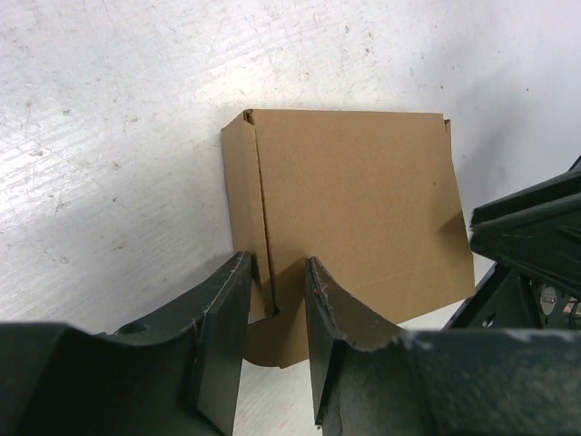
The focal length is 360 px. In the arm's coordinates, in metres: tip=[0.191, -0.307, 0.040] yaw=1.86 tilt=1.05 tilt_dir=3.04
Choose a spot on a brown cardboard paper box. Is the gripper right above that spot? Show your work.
Brown cardboard paper box: pixel (354, 190)
Spot straight below the gripper: (276, 263)
Offset right in the image ≈ 0.035 m
Offset up in the image ≈ 0.032 m
Image right, in the arm's axes = (cos(yaw), sin(yaw)) = (cos(1.86), sin(1.86)) = (-0.285, 0.958)
Image up, in the arm's axes = (-sin(yaw), cos(yaw)) = (-0.958, -0.285)
Move = offset right × image right + offset up × image up = 0.035 × (-0.285, 0.958) + 0.032 × (-0.958, -0.285) = (-0.041, 0.024) m
New position = tip + move = (0.191, -0.307) + (-0.041, 0.024) = (0.150, -0.283) m
Length of the move = √((-0.041)² + 0.024²) = 0.048 m
Lined up (within 0.02 m)? 0.048 ≥ 0.02, so no
